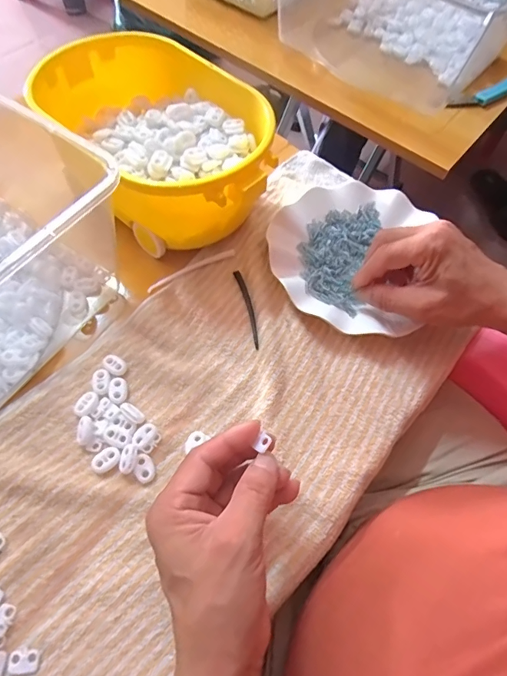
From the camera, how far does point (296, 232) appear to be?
443mm

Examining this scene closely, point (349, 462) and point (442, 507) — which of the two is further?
point (349, 462)

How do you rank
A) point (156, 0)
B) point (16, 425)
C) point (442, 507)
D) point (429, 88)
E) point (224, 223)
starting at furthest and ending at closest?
point (156, 0) → point (429, 88) → point (224, 223) → point (16, 425) → point (442, 507)

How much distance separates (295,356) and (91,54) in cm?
36.8

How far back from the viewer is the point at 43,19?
1.59 meters

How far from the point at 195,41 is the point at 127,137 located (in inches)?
12.64

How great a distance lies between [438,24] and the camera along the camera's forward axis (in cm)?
63.5

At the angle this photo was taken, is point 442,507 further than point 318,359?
No

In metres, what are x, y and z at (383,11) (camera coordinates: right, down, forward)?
(0.203, -0.510, 0.667)

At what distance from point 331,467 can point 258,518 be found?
0.395 ft

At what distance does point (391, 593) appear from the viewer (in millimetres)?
252

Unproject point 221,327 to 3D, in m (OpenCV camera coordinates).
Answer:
(-0.030, -0.010, 0.397)

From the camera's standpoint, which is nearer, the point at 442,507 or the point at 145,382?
the point at 442,507

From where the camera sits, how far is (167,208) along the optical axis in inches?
14.40

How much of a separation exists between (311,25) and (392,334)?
0.53 m

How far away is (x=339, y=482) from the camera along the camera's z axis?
33.8 centimetres

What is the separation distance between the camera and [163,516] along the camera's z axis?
24.9cm

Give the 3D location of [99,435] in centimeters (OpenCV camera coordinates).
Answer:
(-12.3, 7.8, 34.2)

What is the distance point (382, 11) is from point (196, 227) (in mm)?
552

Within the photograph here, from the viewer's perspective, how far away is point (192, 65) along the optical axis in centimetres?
43.5

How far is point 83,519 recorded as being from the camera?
1.038 feet

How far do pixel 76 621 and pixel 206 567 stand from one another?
0.424 ft

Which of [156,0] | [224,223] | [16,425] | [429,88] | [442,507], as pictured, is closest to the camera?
[442,507]
